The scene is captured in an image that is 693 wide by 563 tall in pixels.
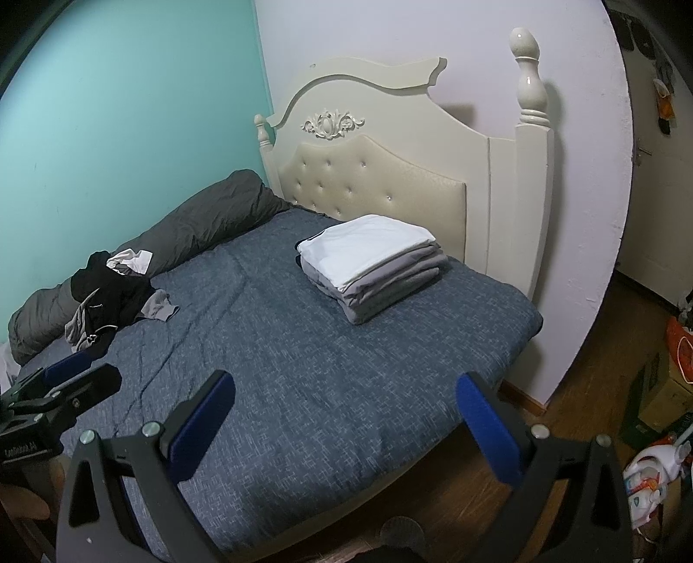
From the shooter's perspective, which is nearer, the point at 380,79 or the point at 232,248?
the point at 380,79

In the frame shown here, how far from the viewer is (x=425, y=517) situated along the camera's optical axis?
1.790ft

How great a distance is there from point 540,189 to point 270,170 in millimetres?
1407

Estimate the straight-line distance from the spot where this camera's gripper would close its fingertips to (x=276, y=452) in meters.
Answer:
0.33

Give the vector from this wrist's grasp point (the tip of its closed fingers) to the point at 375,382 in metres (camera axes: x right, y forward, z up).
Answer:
(0.048, 0.306, -0.106)

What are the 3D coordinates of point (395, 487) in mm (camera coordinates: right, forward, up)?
(147, 645, -568)

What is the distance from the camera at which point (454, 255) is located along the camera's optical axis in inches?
26.49

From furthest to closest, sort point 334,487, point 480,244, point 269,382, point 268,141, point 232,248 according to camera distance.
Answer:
point 268,141 → point 232,248 → point 480,244 → point 269,382 → point 334,487

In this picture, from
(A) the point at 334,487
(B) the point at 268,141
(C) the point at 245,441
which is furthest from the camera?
(B) the point at 268,141

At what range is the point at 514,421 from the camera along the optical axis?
72 mm

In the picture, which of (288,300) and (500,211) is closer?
(500,211)

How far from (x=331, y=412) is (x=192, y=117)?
5.058ft

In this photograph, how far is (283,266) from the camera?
2.893 feet

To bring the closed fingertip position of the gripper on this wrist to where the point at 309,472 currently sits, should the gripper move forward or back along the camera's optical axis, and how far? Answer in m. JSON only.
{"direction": "forward", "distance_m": 0.195}

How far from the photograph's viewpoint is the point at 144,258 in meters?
0.98

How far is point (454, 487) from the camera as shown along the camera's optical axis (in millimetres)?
599

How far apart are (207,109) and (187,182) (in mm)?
434

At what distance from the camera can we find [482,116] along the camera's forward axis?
471mm

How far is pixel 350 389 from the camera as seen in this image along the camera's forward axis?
43.3 cm

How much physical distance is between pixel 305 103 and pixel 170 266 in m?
0.94

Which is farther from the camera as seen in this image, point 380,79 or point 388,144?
point 388,144

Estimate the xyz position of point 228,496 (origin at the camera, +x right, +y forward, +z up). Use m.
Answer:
(-0.180, 0.296, -0.304)

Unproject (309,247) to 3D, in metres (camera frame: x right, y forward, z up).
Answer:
(-0.097, 0.701, 0.136)

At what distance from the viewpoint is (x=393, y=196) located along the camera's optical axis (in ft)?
2.42

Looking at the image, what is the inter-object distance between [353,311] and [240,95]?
1.44m

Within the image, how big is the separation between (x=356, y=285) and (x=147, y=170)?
1.35m

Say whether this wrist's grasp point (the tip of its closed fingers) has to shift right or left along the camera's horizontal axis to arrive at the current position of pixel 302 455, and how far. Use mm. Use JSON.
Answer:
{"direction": "left", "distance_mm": 65}
